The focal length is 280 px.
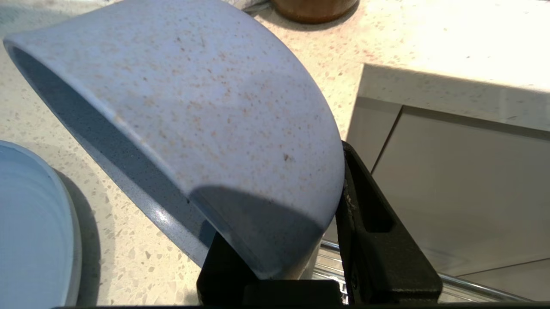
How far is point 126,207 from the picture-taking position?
0.187 m

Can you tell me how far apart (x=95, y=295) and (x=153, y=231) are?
0.153ft

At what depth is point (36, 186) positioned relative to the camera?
0.645ft

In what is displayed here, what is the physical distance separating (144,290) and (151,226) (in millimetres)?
38

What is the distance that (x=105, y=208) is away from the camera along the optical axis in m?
0.188

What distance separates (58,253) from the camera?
0.176m

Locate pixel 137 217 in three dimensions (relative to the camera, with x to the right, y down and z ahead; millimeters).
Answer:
(-90, 39, 184)

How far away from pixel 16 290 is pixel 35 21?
0.240 m

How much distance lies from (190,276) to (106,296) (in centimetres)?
5.0

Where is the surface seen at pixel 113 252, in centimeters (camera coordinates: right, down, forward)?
(-10.1, 5.9, 17.5)

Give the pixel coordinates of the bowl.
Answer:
(184,111)

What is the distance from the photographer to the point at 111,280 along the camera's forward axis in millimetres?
169

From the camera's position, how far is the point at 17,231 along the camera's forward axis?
7.32 inches

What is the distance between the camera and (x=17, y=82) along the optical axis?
270 millimetres

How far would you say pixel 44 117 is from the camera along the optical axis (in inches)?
9.43
